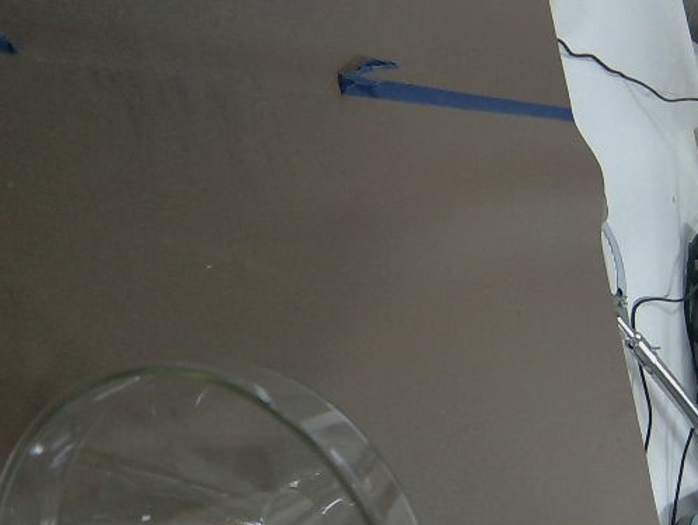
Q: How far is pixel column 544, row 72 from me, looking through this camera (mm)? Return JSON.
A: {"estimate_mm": 432}
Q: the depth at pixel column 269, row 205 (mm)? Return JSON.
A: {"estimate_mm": 255}
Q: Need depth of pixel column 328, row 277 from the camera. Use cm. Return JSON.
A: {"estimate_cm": 27.0}
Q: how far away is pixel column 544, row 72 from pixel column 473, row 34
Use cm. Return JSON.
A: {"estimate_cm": 8.0}
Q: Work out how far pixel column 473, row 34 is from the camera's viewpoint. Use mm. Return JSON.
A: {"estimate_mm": 378}
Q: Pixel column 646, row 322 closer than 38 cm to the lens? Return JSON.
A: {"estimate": false}
